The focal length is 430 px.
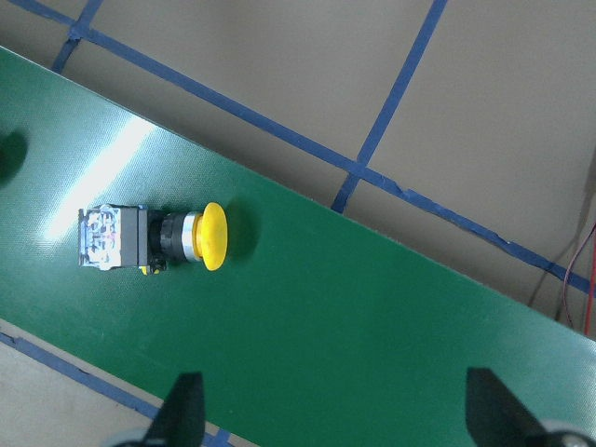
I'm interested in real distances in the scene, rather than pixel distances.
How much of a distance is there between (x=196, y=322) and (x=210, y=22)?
0.229m

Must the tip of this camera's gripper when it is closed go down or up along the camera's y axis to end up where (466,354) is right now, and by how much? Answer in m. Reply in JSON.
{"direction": "down", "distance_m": 0.022}

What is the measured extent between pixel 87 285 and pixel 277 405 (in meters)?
0.138

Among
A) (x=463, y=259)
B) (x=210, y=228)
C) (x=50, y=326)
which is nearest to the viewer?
(x=210, y=228)

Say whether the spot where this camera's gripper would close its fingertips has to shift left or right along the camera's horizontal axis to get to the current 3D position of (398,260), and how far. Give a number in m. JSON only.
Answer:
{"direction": "right", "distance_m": 0.048}

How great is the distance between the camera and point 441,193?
33.5cm

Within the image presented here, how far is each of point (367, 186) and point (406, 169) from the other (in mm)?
33

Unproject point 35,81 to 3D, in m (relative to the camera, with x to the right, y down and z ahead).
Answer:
(-0.164, -0.088, 0.268)

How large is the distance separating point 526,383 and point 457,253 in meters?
0.104

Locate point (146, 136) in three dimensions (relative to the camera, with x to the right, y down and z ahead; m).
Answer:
(-0.094, -0.054, 0.266)

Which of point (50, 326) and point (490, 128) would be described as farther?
point (490, 128)

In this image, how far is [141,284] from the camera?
26.6cm

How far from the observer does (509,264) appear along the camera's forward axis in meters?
0.335

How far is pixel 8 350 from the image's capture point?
33.8cm

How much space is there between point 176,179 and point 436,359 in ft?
0.637

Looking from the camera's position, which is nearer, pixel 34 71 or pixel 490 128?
pixel 34 71

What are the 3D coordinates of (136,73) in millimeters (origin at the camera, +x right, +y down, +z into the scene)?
(-127, -117, 337)

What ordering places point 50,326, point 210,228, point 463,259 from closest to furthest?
point 210,228 → point 50,326 → point 463,259

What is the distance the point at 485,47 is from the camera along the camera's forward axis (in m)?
0.336

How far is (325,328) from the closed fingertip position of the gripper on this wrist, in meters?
0.106

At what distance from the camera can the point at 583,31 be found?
0.336m

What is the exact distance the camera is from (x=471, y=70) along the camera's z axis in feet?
1.103

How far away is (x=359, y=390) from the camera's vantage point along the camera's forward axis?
0.265 metres

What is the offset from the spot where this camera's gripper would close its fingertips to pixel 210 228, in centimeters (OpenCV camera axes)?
(-6.2, -5.5, 8.3)

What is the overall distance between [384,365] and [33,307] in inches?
8.57

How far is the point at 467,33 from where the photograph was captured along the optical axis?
0.336 m

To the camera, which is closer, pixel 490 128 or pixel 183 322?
pixel 183 322
